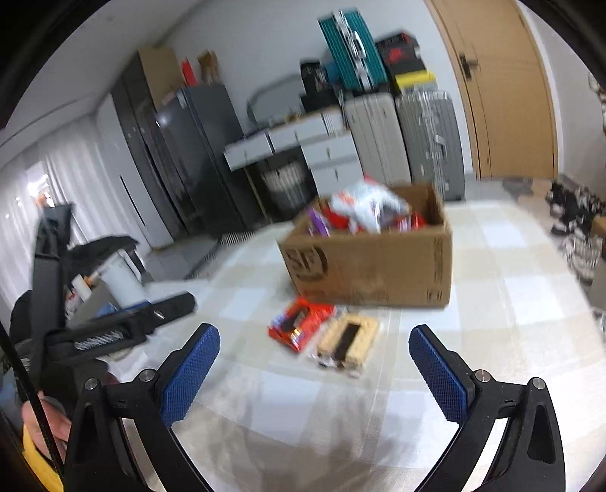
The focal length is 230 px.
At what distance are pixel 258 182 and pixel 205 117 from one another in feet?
2.90

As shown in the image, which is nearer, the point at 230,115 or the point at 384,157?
the point at 384,157

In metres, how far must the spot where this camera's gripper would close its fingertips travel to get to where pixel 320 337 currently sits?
0.20

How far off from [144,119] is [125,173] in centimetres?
104.4

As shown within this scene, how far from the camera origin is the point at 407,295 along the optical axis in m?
0.27

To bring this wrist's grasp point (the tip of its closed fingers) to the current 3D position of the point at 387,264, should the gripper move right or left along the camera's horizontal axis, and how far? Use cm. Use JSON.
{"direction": "right", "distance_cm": 8.4}

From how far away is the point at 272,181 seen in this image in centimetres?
184.0

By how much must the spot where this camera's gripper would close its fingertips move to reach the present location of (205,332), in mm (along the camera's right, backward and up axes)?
(-51, 34, 4)

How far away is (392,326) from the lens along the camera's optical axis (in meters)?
0.28

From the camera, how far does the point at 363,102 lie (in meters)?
1.20

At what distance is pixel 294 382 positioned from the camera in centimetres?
26.8

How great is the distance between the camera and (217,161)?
191.5 centimetres

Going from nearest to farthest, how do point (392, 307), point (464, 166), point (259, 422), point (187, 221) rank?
point (259, 422), point (392, 307), point (464, 166), point (187, 221)

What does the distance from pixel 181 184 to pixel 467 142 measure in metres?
2.98

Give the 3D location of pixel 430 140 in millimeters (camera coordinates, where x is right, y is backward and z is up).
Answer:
(744, -1187, 779)

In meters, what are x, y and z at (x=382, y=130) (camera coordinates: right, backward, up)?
(0.448, -1.277, 0.860)

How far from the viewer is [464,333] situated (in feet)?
0.77

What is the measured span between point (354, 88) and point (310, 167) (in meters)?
0.69

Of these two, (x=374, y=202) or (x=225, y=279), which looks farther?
(x=225, y=279)

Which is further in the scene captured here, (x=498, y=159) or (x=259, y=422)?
(x=498, y=159)

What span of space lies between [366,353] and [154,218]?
11.631 ft

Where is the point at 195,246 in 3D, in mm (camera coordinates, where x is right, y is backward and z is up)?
(-1446, -2607, 205)

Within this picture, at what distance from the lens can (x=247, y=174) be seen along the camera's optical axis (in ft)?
6.52

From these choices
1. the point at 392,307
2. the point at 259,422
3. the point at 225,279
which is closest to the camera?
the point at 259,422

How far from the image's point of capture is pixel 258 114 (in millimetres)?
2013

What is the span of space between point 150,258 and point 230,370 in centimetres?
374.0

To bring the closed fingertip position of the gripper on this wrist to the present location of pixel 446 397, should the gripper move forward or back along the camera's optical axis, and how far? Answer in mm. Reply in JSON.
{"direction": "back", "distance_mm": 62}
